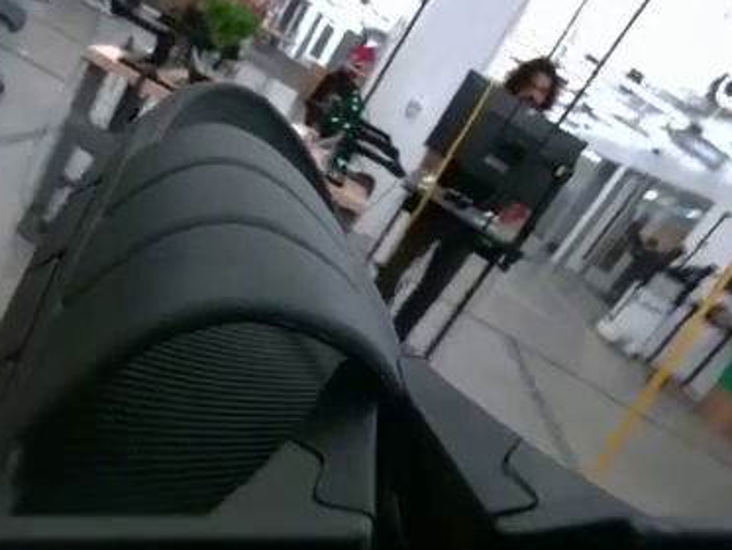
Query: How far does the camera sit from the person at (x=424, y=260)? Answer in m. Just the number. Write n/a for anything that's not in the picture.
Result: 3.17
Query: depth of point (x=483, y=226)
Answer in m. Just the number.
Result: 2.79
